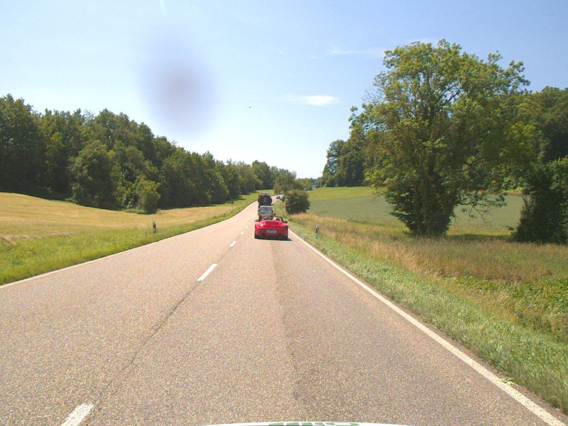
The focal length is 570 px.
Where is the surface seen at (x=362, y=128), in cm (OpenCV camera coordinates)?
(819, -846, 6002)

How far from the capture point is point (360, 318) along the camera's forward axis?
8.49 m

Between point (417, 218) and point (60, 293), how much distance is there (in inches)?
2175

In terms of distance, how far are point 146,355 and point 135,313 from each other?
2.40 metres

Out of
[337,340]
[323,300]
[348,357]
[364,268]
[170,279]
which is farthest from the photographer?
[364,268]

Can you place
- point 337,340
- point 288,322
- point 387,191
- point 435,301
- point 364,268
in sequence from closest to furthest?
point 337,340, point 288,322, point 435,301, point 364,268, point 387,191

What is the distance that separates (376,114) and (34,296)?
171 feet

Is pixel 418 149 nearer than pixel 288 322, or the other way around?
pixel 288 322

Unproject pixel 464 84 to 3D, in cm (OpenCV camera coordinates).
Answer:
(1808, -1230, 5743)

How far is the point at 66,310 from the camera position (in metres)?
8.54

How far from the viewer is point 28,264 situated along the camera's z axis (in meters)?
14.4

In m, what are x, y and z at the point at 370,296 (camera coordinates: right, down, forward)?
(1.64, 1.51, 10.91)

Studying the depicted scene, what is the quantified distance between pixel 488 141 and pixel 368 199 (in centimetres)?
1443

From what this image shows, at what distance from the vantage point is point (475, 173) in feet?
195

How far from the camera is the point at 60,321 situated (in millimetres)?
7711

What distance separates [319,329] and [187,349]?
188 centimetres

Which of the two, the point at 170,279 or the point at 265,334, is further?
the point at 170,279

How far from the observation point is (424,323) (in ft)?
27.1

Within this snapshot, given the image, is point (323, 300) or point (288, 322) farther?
point (323, 300)

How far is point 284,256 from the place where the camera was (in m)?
20.0

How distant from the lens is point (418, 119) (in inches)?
2080

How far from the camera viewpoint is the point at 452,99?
2478 inches

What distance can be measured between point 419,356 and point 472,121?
55682 millimetres
